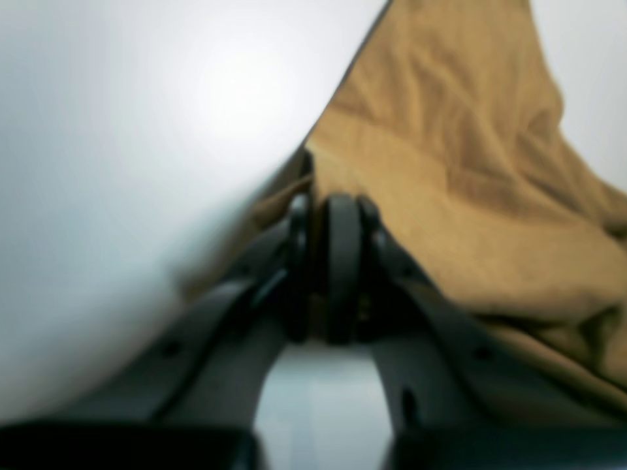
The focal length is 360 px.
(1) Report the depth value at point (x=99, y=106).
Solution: 15.1 cm
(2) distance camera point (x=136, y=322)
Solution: 16.0 cm
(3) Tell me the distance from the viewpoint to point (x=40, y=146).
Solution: 14.3 cm
